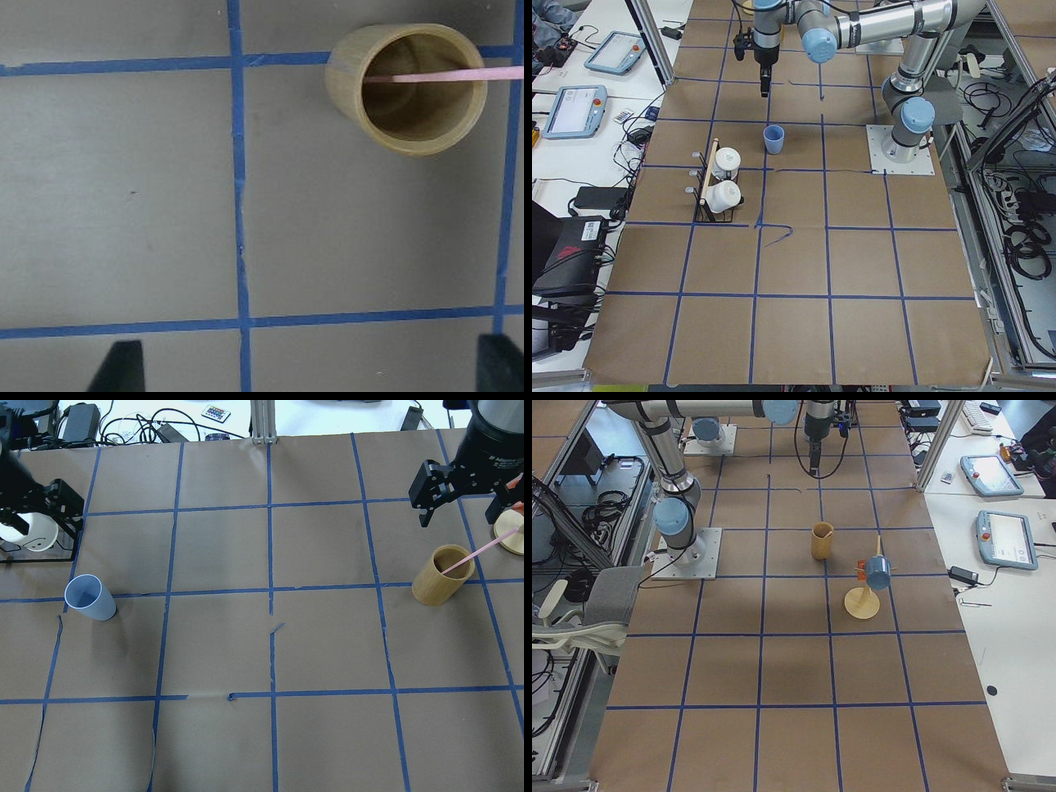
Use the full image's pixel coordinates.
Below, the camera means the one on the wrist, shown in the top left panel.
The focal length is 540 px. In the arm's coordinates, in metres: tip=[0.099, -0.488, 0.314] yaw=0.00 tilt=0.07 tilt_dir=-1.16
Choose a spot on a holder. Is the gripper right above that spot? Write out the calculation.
Holder: at (405, 122)
Going straight down, the gripper lands at: (270, 162)
Error right in the image ≈ 0.102 m
Error up in the image ≈ 0.037 m
Image right, in the arm's axes = (cos(yaw), sin(yaw)) = (cos(0.00), sin(0.00)) = (1.000, 0.000)
Image up, in the arm's axes = (-sin(yaw), cos(yaw)) = (0.000, 1.000)
Move = error right * image right + error up * image up = 0.102 * (1.000, 0.000) + 0.037 * (0.000, 1.000) = (0.102, 0.037) m
New position = tip + move = (0.099, -0.488) + (0.102, 0.037) = (0.201, -0.451) m
Length of the move = sqrt(0.102^2 + 0.037^2) = 0.109 m
Lined up (within 0.02 m)? 0.109 >= 0.02, so no
